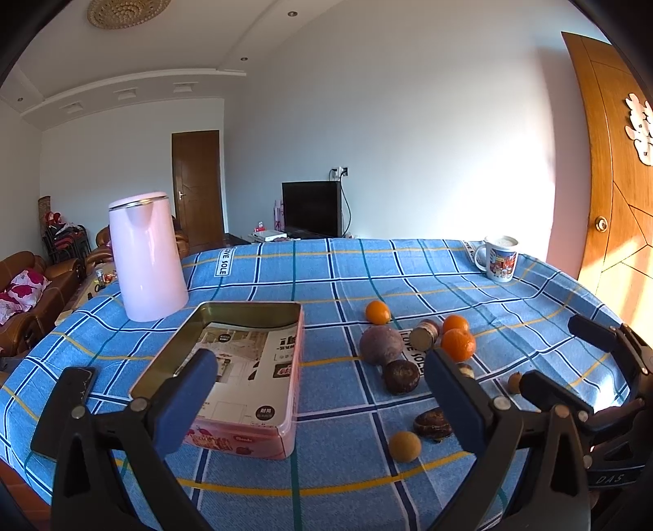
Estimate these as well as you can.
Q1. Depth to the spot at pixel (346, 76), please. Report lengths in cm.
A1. 146.8 cm

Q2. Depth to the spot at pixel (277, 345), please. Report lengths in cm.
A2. 31.0 cm

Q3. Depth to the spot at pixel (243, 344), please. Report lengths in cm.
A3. 31.3 cm

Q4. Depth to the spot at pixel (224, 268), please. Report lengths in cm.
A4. 51.7 cm

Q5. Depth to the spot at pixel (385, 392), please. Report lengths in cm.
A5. 23.5 cm

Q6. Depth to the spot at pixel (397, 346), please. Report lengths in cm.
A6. 25.9 cm

